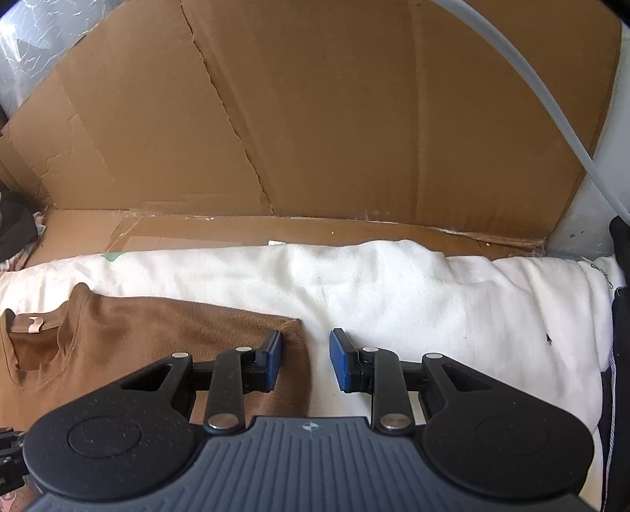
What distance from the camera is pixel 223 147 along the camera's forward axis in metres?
0.20

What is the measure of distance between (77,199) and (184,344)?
1.286 ft

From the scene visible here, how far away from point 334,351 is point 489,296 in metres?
0.09

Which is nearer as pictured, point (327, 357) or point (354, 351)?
point (354, 351)

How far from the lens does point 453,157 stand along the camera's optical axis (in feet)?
0.50

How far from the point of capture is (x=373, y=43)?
0.357 ft

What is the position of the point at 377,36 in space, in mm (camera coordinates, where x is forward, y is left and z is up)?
(105, -30, 109)

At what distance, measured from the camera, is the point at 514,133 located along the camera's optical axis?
0.12 meters

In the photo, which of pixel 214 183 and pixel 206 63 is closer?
pixel 206 63

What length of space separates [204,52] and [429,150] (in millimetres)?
149

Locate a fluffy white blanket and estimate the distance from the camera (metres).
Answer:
(433, 299), 0.141 metres

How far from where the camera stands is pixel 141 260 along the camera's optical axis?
9.08 inches

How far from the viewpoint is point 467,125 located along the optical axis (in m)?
0.13

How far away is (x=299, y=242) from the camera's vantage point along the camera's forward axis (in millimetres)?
226

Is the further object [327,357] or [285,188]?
[285,188]

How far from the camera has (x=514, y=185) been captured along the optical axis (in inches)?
5.80

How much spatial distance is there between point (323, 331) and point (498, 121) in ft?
0.49

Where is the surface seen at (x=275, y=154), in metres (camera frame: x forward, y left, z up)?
(0.193, 0.027, 0.079)
